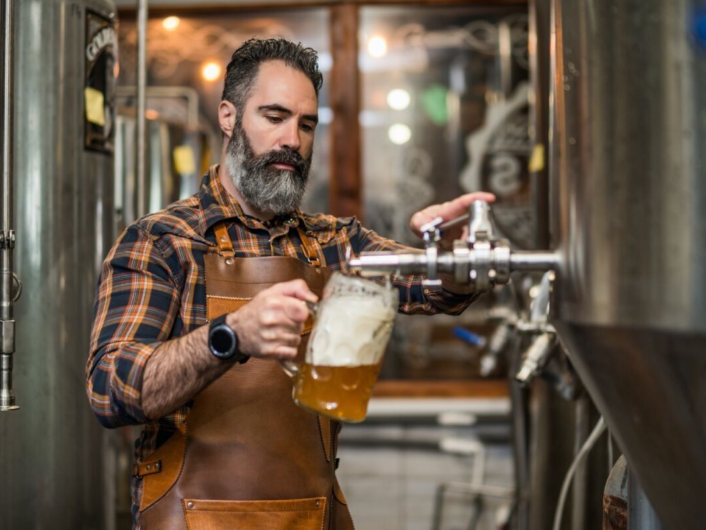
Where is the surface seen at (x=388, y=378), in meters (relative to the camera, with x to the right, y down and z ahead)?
(0.16, 0.51, 3.96)

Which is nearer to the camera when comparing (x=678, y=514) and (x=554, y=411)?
(x=678, y=514)

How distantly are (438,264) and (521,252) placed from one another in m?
0.10

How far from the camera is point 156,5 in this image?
13.0ft

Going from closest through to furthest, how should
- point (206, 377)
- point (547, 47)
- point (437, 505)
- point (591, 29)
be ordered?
point (591, 29)
point (206, 377)
point (547, 47)
point (437, 505)

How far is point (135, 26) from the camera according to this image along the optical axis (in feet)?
13.1

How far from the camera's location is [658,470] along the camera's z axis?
3.08 ft

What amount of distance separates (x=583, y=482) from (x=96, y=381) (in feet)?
4.38

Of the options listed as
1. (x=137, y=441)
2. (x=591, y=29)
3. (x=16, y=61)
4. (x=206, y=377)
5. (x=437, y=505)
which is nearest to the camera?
(x=591, y=29)

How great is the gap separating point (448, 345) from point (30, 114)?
96.2 inches

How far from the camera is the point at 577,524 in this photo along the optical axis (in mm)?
2200

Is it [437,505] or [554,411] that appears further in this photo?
[437,505]

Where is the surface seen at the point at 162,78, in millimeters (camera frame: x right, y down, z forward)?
(-862, -842, 3959)

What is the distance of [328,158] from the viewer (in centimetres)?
399

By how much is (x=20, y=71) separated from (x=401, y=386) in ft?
7.99

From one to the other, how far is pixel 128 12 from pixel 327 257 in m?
2.75

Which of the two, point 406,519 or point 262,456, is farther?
point 406,519

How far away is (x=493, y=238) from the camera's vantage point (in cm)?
106

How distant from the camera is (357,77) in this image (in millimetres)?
3959

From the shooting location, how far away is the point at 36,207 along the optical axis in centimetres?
188

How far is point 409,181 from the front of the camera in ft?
13.0

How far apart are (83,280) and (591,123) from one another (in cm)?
138

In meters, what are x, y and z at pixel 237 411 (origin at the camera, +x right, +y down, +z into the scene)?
(-0.19, 0.24, 1.44)
